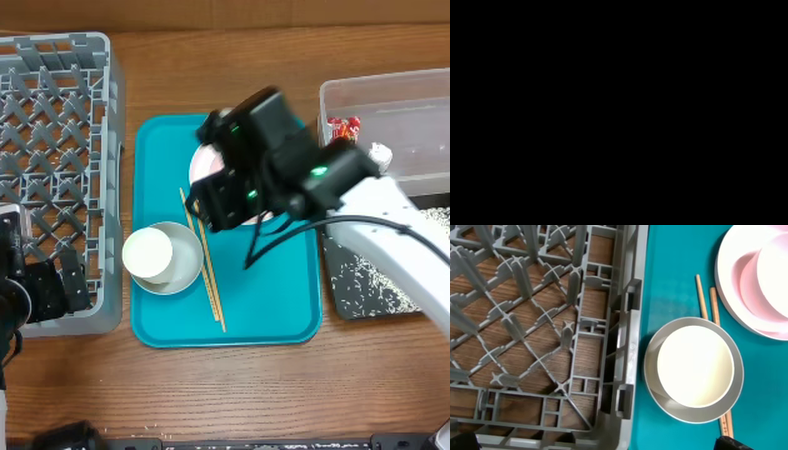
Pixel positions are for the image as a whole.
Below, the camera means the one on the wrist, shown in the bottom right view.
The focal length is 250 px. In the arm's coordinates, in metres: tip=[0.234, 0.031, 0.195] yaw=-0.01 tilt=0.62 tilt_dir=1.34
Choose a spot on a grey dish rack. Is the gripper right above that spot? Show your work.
Grey dish rack: at (581, 441)
Where the gripper would land: (569, 411)
Offset right in the picture: about 0.010 m
Offset up in the picture: about -0.025 m
Picture right, in the arm's axes = (cos(yaw), sin(yaw)) = (cos(-0.01), sin(-0.01)) = (1.000, -0.010)
Picture up, in the arm's axes = (-sin(yaw), cos(yaw)) = (0.010, 1.000)
Move = offset right * picture right + offset up * picture up = 0.010 * (1.000, -0.010) + (-0.025) * (0.010, 1.000) = (0.010, -0.025) m
Goal = tip + move = (0.234, 0.031) + (0.010, -0.025) = (0.244, 0.006) m
Distance to move = sqrt(0.010^2 + (-0.025)^2) = 0.027 m
Lined up (within 0.02 m)? 0.027 >= 0.02, so no
